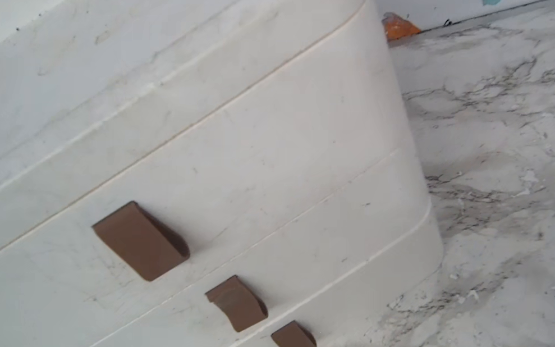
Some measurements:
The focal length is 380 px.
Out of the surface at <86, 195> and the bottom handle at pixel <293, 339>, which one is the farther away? bottom handle at pixel <293, 339>
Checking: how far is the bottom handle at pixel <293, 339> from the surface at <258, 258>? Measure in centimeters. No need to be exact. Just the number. 9
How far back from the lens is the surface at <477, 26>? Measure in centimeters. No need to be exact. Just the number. 42
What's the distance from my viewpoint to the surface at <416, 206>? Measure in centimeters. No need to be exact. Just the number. 24
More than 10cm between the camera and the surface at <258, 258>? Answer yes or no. Yes.
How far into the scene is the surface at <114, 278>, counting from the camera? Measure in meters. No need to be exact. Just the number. 0.19
